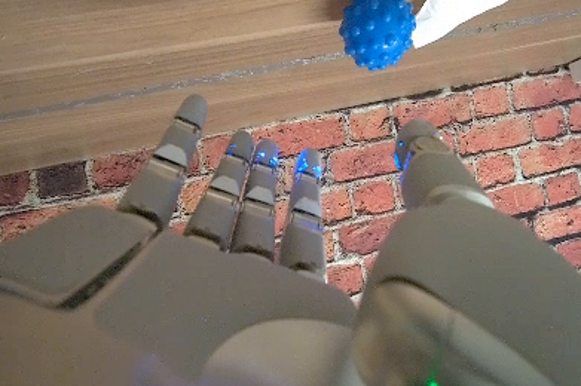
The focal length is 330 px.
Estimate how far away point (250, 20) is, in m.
0.270
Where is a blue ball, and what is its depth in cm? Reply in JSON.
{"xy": [379, 25], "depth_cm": 25.0}
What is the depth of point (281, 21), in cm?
28.6
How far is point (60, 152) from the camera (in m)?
0.448
